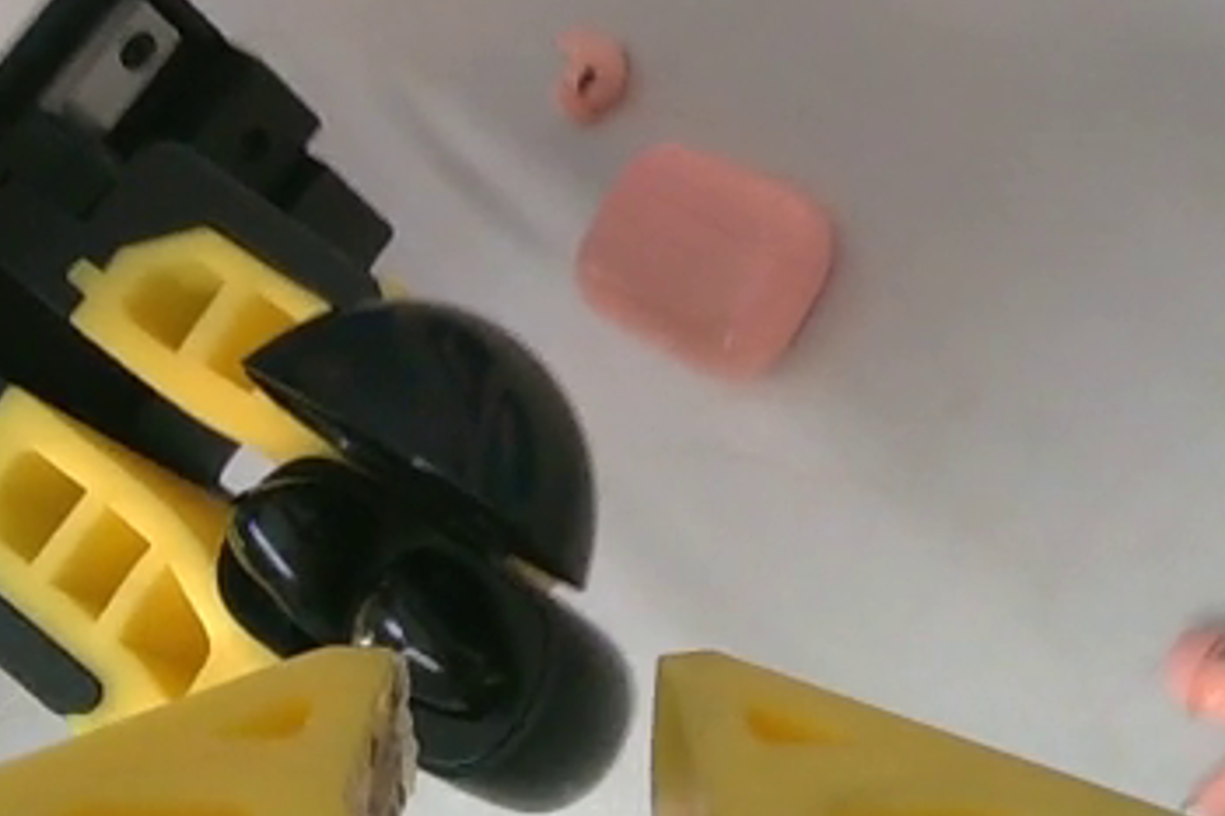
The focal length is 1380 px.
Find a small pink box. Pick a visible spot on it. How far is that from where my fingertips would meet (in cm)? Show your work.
Where the fingertips would meet: pixel (527, 714), depth ≈ 9.4 cm
Small pink box: pixel (705, 257), depth ≈ 30.1 cm
Forward = object depth − fingertip depth = 30.1 − 9.4 = 20.7 cm
Right of the fingertips ≈ 4.3 cm
Down from the fingertips ≈ -2.5 cm
Total distance = √(forward² + right² + down²) = √(20.7² + 4.3² + (-2.5)²) = 21.3 cm
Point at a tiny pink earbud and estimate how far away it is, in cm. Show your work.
Location: (596, 75)
Opposite edges: (593, 33), (593, 120)
Span in pixels = 120 − 33 = 87 px
Physical span ≈ 2.3 cm
Depth = focal length × physical span / span in pixels = 1380 × 2.3 / 87 = 36.5 cm
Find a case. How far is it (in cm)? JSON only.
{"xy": [446, 607], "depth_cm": 13.0}
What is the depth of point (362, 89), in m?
0.430
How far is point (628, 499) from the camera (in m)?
0.313
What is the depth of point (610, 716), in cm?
13.6
